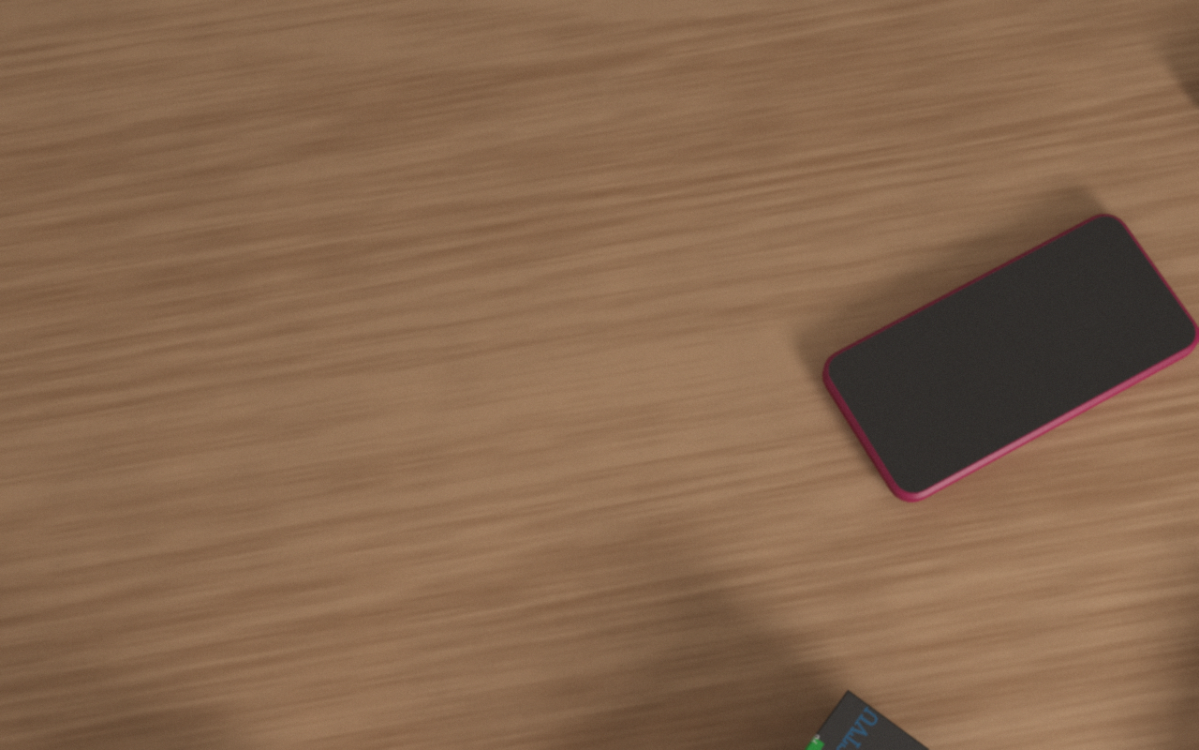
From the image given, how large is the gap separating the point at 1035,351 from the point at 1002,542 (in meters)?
0.08

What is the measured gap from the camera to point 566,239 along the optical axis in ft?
2.49

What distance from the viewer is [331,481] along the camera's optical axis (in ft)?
2.38

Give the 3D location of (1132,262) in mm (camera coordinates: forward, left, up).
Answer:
(734, -218, 46)

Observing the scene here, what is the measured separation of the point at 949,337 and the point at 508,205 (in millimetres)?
193

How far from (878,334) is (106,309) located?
0.32 meters

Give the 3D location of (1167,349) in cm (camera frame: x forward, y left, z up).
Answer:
(72.0, -22.8, 1.0)

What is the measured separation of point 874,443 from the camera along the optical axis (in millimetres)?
712

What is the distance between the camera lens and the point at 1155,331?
0.72 m

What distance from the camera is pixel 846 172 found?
76.3cm

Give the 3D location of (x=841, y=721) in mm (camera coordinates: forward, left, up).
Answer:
(649, -87, -125)

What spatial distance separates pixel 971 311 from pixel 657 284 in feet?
0.42

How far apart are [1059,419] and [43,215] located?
435 mm

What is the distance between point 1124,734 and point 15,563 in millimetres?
438

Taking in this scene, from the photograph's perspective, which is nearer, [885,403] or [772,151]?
[885,403]

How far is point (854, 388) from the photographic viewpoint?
721 millimetres

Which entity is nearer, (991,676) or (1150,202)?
(991,676)

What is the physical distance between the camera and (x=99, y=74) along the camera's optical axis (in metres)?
0.80

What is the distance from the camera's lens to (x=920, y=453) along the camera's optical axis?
710mm

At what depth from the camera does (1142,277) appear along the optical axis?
2.399ft

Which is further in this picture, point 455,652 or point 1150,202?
point 1150,202
